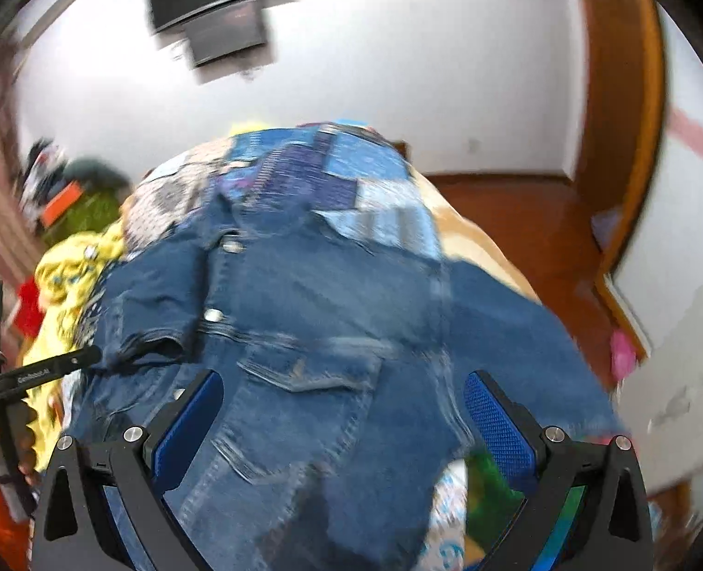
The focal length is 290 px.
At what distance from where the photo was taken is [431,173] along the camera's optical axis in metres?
1.606

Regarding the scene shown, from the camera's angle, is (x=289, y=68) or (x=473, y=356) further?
(x=289, y=68)

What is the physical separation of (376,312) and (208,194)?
1.830 feet

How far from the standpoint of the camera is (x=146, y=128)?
111.8 cm

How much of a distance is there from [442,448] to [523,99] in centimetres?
191.4

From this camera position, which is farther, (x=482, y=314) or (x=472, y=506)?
(x=482, y=314)

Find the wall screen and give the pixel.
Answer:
(211, 29)

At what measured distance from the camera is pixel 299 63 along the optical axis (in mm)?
1077

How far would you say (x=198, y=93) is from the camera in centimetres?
107.9

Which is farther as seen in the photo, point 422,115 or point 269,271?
point 422,115

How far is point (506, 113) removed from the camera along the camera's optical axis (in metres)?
1.312

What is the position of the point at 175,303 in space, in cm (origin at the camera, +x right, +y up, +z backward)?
(-21.0, -2.1, -29.4)

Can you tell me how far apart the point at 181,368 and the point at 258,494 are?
18.3 cm

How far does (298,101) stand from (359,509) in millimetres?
1564

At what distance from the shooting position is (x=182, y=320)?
280 mm

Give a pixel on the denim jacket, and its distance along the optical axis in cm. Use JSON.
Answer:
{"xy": [331, 357], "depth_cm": 26.1}

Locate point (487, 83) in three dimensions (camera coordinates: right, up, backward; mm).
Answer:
(779, 1150, -1181)

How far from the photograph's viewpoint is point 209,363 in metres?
0.270

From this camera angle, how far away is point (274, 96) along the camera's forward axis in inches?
46.86
